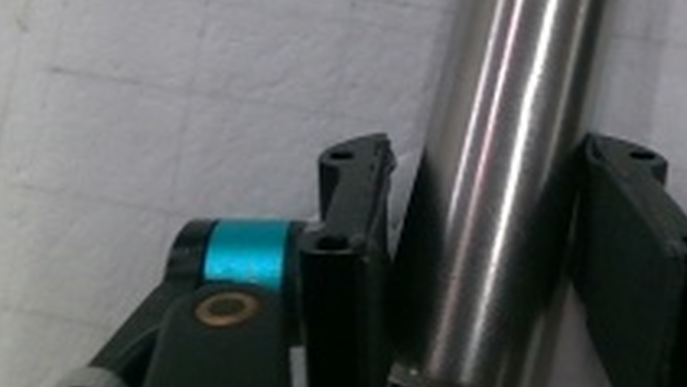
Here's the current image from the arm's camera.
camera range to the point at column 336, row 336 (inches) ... 2.7
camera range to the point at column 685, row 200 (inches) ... 4.1
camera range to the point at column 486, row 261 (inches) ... 3.3
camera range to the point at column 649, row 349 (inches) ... 2.6
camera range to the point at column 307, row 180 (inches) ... 4.5
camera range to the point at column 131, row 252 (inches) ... 4.6
